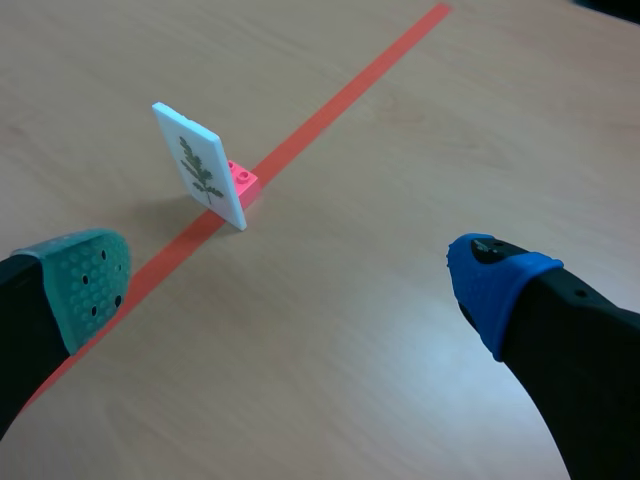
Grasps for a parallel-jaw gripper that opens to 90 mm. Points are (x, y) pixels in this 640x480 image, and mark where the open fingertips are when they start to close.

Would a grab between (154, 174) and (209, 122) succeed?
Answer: Yes

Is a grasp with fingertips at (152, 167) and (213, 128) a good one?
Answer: Yes

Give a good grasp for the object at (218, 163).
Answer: [[149, 135], [245, 184]]

